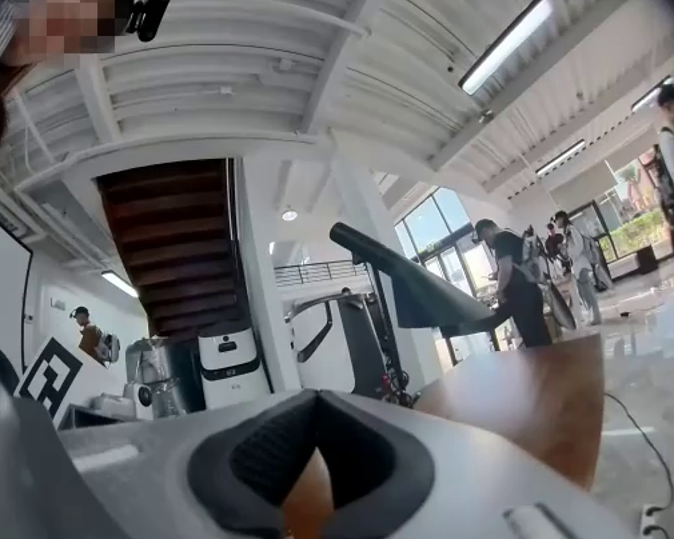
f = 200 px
Q: What's the depth of the spot at x=167, y=332 in this frame?
(A) 3.77 meters
(B) 2.18 meters
(C) 6.50 meters
A: (B) 2.18 meters
Q: which is nearer, the spot at x=425, y=407 or the spot at x=208, y=267
(A) the spot at x=208, y=267
(B) the spot at x=425, y=407
A: (B) the spot at x=425, y=407
Q: What's the distance from my viewpoint to the spot at x=199, y=382?
(A) 1.76 meters
(B) 0.99 meters
A: (A) 1.76 meters
Q: the spot at x=151, y=172 further from lens than the spot at x=398, y=300
(A) Yes
(B) No
A: (A) Yes
Q: From this vantage point, how far off is the spot at x=399, y=299?
(A) 0.70 meters
(B) 1.54 meters
(C) 0.32 meters
A: (C) 0.32 meters
